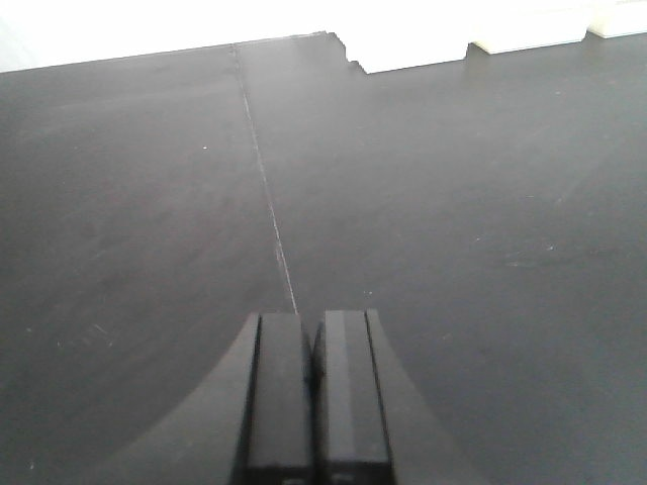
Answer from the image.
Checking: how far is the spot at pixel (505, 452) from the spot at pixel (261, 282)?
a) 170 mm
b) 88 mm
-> a
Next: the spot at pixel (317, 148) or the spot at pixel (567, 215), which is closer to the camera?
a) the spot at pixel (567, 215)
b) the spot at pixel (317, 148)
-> a
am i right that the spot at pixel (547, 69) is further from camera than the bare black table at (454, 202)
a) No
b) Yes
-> b
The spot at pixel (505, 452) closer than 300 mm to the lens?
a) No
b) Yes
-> b
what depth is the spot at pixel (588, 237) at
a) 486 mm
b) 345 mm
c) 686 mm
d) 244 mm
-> b
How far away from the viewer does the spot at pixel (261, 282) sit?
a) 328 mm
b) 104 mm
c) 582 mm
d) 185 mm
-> a
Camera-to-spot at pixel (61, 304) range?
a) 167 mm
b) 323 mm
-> b
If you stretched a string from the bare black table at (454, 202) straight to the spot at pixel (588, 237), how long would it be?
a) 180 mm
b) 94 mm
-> b
